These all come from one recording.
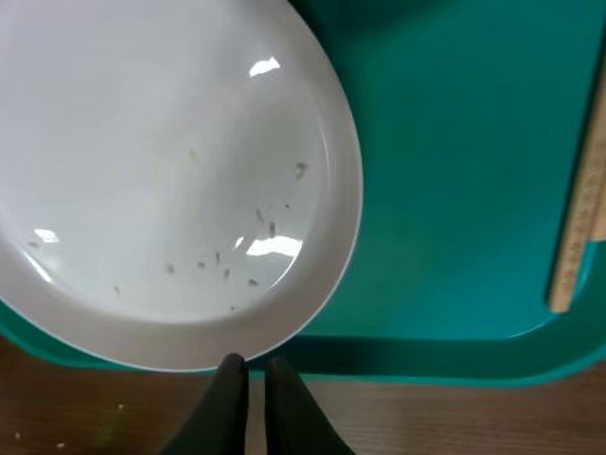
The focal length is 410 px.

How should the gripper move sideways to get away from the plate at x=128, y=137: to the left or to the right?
Right.
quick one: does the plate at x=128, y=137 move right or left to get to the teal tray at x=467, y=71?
Right.
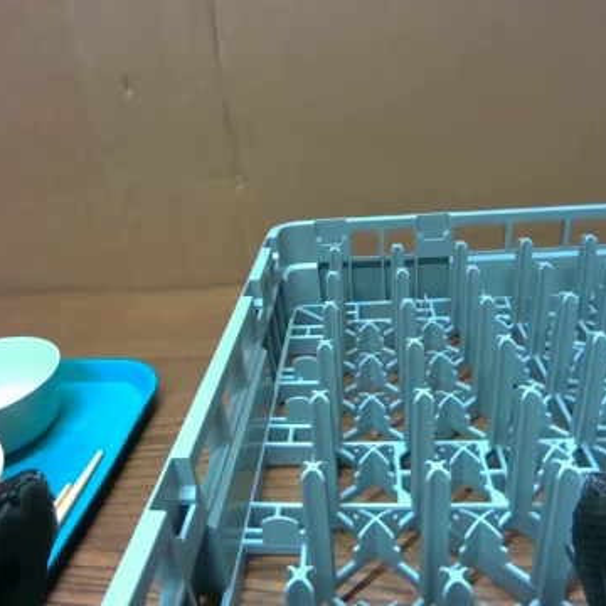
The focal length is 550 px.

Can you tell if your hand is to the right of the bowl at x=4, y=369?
Yep.
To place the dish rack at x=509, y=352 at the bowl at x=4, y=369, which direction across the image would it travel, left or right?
Left.
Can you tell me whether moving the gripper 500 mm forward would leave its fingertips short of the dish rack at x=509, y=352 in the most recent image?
Nope.
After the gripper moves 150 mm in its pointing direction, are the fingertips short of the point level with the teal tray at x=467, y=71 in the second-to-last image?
Nope.
